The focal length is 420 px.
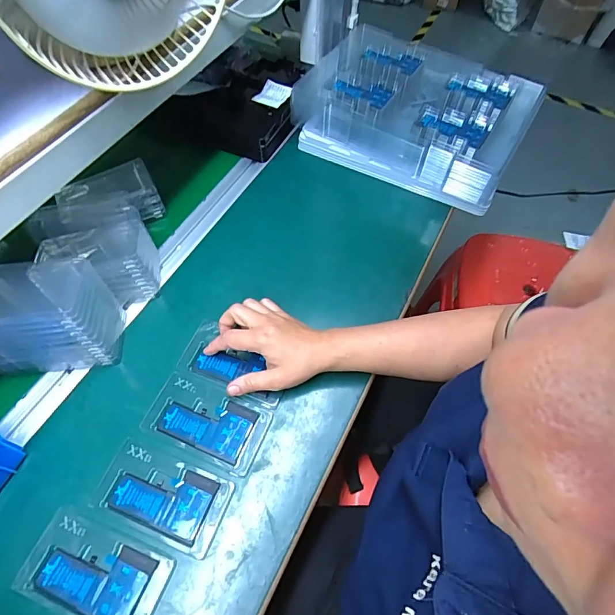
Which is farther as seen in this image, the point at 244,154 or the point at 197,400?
the point at 244,154

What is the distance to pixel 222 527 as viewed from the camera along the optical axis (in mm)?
412

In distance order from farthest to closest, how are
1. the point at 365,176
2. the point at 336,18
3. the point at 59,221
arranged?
the point at 336,18, the point at 365,176, the point at 59,221

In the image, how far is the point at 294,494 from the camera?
430 mm

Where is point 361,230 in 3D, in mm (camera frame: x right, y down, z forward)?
(85, -121, 652)

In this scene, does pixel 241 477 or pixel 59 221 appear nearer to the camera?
pixel 241 477

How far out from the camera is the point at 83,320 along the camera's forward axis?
470mm

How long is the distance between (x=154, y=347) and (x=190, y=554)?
23.2cm

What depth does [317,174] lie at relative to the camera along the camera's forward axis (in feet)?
2.239

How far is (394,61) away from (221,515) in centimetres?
68.5

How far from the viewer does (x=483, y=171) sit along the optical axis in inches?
22.01

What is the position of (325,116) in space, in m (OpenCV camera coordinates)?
(0.028, -0.291, 0.631)

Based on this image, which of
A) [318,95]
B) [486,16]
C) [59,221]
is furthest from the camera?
[486,16]

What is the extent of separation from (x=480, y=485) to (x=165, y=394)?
0.344m

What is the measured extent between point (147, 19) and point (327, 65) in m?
0.327

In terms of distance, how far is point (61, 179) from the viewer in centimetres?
41.3

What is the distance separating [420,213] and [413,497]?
0.475 m

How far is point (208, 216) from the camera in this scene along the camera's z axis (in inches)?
24.32

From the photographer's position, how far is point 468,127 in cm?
59.6

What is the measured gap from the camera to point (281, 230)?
2.037 ft

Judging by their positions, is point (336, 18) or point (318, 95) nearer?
point (318, 95)

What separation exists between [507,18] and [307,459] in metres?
2.233

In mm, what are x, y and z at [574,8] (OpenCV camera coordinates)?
(1123, -1259, 1750)
